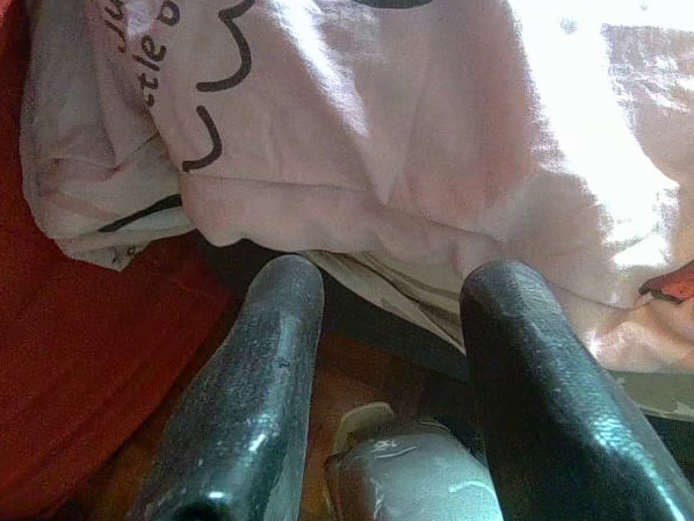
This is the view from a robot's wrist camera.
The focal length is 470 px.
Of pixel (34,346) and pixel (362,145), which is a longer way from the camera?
pixel (34,346)

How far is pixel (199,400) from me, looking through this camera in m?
0.061 m

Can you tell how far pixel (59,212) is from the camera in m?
0.294 m

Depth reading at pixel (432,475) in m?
0.186 m

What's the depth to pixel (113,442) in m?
0.494 m

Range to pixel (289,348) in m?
0.067 m

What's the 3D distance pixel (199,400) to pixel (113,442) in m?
0.520 m

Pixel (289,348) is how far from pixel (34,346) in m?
0.374 m

